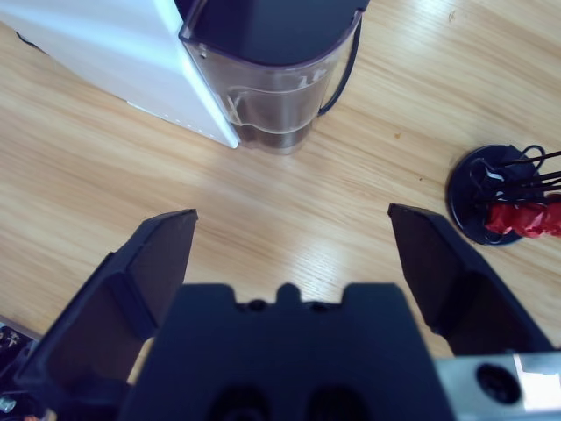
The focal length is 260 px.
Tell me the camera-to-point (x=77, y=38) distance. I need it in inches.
About 5.8 inches from the camera.
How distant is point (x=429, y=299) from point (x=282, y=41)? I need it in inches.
They're about 4.8 inches apart.
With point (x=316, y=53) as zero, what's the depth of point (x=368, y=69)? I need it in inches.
Approximately 6.7 inches.
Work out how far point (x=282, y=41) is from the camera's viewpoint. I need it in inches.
Roughly 4.5 inches.
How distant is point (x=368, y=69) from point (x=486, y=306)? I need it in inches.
The distance is about 11.3 inches.
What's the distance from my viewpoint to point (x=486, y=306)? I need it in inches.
Around 2.9 inches.
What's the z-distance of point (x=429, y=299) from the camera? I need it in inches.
About 3.7 inches.
